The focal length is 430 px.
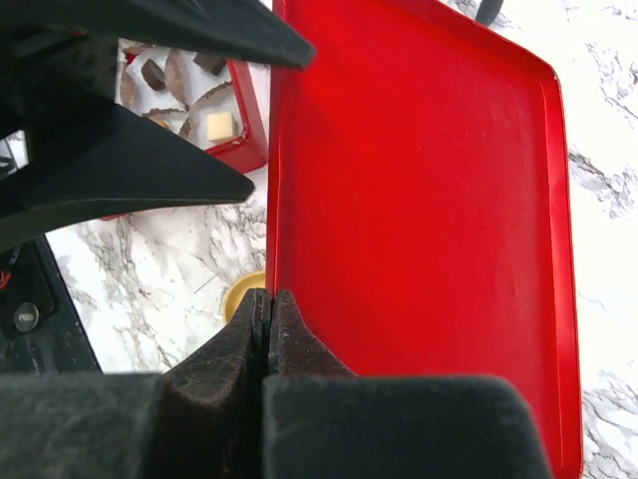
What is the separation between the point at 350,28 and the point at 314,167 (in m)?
0.074

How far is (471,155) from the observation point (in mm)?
232

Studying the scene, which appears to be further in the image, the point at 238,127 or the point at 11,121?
the point at 238,127

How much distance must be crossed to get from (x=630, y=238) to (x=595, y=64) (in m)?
0.149

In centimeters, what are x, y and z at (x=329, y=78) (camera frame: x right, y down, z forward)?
(0.4, -6.9, 18.6)

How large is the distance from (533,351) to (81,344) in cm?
40.4

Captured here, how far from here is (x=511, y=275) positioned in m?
0.237

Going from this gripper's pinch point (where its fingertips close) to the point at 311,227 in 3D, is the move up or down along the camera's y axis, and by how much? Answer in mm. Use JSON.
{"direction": "up", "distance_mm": 25}

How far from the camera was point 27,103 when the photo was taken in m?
0.143

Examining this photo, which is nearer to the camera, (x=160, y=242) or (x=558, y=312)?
(x=558, y=312)

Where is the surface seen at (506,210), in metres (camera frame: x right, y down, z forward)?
(0.102, -0.016, 0.242)

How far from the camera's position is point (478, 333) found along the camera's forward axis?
215 mm

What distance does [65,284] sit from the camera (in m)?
0.440

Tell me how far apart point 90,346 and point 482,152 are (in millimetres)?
400

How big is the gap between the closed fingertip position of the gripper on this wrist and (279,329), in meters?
0.048

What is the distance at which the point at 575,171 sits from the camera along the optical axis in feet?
1.198

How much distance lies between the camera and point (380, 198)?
192 millimetres

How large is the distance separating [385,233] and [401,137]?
4.8 centimetres

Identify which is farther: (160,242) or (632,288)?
(160,242)

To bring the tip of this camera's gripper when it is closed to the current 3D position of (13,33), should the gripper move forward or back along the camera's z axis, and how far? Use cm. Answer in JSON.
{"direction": "back", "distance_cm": 2.3}

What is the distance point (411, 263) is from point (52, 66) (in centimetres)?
16.1

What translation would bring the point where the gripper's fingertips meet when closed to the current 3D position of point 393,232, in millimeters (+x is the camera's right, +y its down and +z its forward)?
(48, -23, 44)

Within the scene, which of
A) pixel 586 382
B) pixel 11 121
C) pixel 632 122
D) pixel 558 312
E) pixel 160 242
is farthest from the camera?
pixel 160 242

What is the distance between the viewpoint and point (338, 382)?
3.3 centimetres

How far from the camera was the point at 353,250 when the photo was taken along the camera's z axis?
0.178 metres

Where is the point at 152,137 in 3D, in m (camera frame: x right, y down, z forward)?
(-0.075, -0.046, 0.188)

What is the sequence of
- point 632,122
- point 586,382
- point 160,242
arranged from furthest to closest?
point 160,242 → point 632,122 → point 586,382
